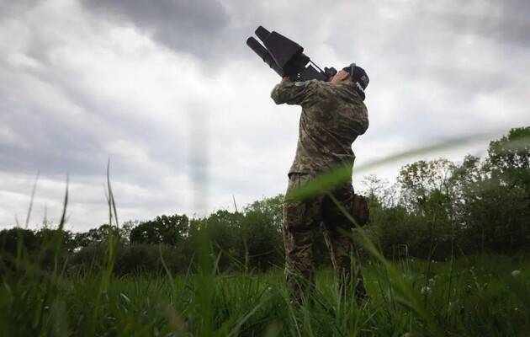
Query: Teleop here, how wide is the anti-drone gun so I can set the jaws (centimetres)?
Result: About 29 centimeters
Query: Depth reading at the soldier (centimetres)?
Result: About 389 centimeters
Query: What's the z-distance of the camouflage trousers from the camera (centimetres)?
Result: About 391 centimeters
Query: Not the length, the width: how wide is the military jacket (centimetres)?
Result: About 48 centimeters
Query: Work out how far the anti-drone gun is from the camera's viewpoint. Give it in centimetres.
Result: About 447 centimeters
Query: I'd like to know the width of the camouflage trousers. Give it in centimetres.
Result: About 45 centimeters
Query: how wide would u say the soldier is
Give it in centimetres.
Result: About 43 centimeters
